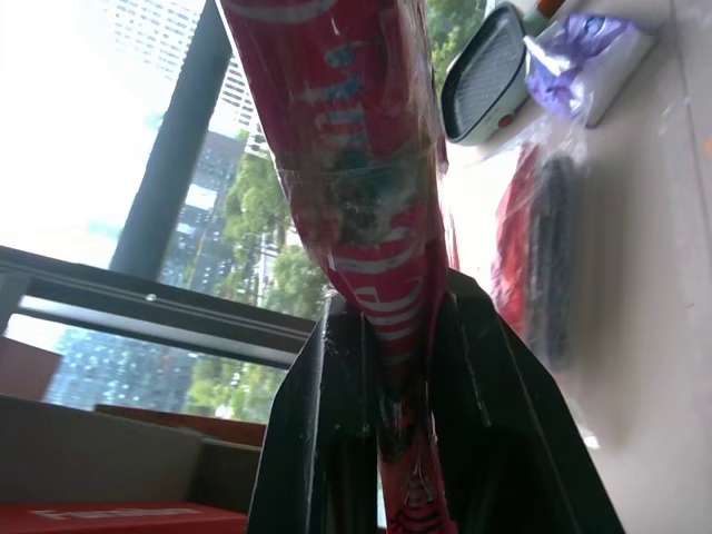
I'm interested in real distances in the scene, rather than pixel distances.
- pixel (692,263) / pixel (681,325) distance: 4.6 cm
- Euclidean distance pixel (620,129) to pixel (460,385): 44.3 cm
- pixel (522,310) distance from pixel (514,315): 0.9 cm
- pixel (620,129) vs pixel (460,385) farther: pixel (620,129)
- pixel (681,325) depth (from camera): 30.9 cm
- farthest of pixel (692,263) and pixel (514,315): pixel (514,315)
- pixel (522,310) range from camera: 37.6 cm
